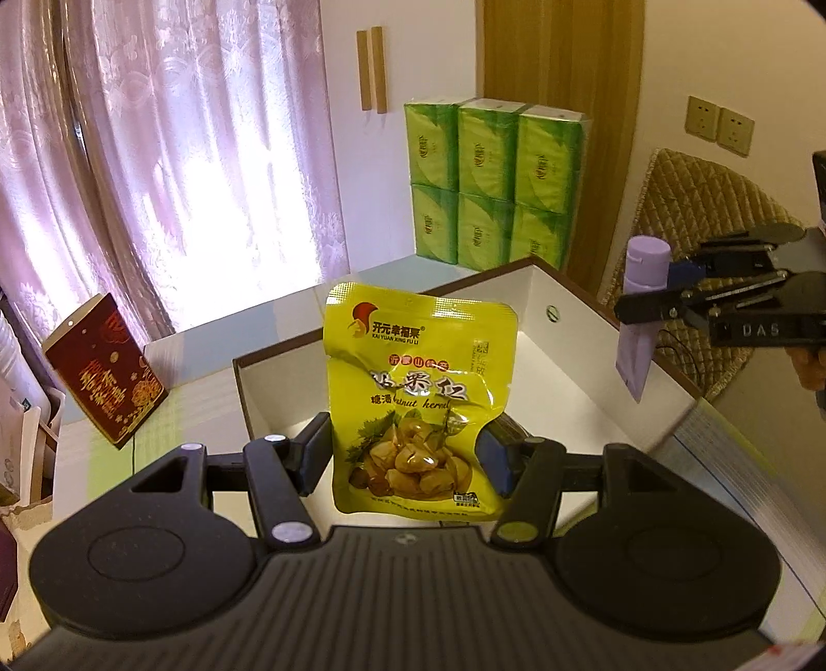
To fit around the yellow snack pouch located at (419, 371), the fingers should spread 7 centimeters.
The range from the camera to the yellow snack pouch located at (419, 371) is 15 centimeters.
